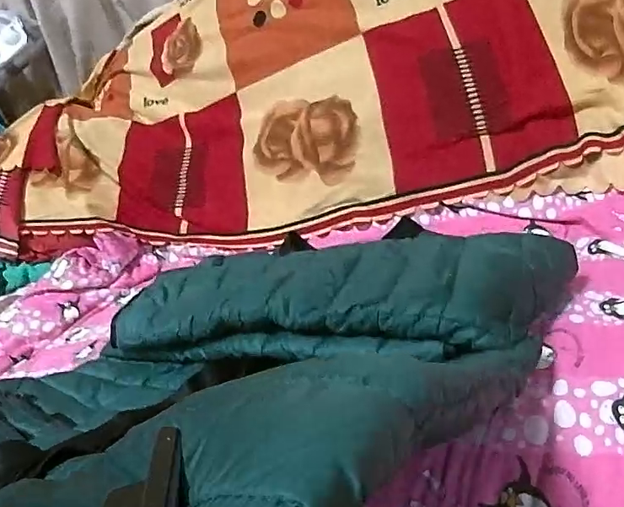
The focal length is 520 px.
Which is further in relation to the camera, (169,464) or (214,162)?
(214,162)

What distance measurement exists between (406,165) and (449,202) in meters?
0.081

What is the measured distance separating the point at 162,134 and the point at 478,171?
631 mm

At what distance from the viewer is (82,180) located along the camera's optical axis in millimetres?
936

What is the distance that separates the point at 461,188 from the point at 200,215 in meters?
0.467

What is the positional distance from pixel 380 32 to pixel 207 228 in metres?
0.454

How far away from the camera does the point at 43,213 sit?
0.916 meters

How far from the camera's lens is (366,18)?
77.7 centimetres

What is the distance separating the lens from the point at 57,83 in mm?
1449

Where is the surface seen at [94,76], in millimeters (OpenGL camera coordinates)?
(-530, 466, -1192)

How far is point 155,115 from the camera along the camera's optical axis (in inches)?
40.32

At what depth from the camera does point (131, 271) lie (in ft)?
3.108

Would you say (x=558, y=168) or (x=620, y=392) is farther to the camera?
(x=558, y=168)

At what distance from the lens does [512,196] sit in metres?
0.666

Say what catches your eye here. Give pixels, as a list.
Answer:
- jacket (330,338)

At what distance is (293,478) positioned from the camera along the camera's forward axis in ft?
0.318

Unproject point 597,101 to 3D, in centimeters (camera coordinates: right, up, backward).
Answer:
(37.9, 20.2, -58.8)

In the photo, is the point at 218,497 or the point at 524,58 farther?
the point at 524,58
